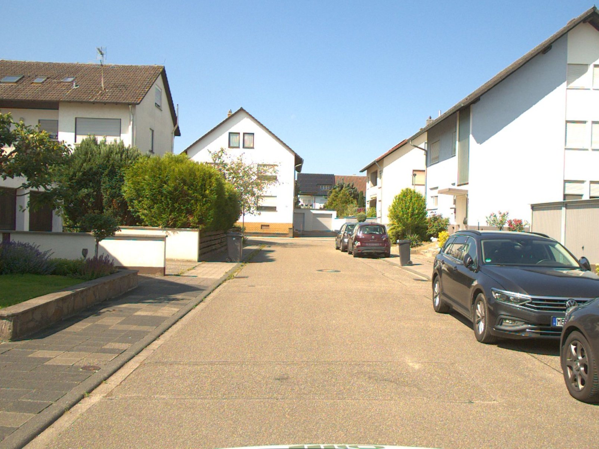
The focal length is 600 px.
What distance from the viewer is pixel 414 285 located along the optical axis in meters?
15.9

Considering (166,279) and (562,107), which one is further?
(562,107)

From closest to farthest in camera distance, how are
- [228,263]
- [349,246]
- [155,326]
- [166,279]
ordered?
1. [155,326]
2. [166,279]
3. [228,263]
4. [349,246]

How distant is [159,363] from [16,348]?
5.83 feet

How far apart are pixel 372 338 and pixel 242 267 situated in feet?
42.6

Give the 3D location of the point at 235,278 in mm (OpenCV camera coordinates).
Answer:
(-1761, 1438, 16730)

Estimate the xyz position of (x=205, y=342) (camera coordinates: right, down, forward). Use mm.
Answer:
(-1200, 1444, 7747)

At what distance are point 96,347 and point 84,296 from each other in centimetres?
265

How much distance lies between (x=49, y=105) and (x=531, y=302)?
31245mm

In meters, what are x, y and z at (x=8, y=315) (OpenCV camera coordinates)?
(-3.47, 1.04, 7.23)

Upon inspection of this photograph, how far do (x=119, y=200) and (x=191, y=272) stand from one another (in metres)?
6.83

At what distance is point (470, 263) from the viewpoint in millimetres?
8879

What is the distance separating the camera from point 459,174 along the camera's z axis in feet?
105

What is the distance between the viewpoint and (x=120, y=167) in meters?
22.8

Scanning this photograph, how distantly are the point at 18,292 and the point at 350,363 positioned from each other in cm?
582

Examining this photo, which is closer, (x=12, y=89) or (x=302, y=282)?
(x=302, y=282)

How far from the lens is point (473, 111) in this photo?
29.5m

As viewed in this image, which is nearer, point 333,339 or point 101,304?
point 333,339

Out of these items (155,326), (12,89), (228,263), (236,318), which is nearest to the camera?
(155,326)

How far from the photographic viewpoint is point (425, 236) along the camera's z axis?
34.3 meters

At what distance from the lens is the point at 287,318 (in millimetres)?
9720

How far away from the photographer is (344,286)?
14.6m

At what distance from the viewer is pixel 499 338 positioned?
26.1ft
